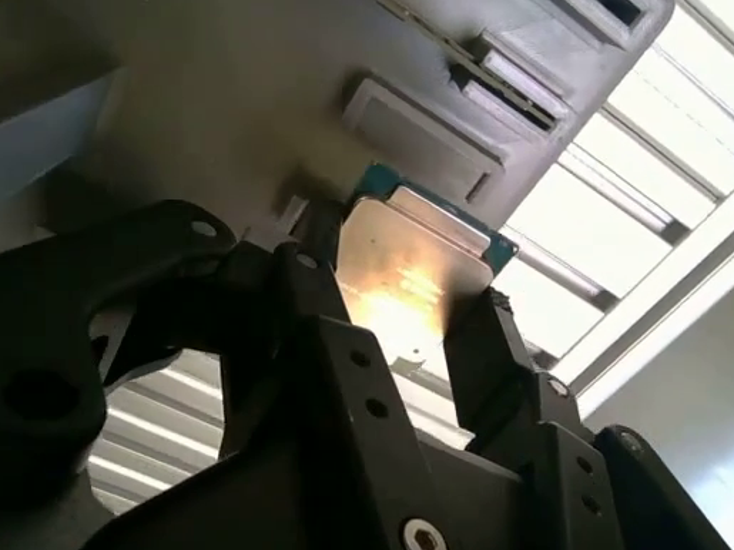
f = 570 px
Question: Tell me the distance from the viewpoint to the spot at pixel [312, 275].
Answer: 11.3 cm, roughly.

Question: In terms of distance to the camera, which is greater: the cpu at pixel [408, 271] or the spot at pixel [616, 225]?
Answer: The spot at pixel [616, 225] is the more distant one.

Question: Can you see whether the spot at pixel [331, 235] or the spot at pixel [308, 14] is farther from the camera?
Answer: I think the spot at pixel [308, 14].

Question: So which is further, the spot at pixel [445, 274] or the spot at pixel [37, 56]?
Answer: The spot at pixel [37, 56] is more distant.

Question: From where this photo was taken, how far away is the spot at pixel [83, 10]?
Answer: 18.3 cm from the camera.

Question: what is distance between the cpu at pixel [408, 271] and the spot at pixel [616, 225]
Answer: Best guess: 12.6 cm.

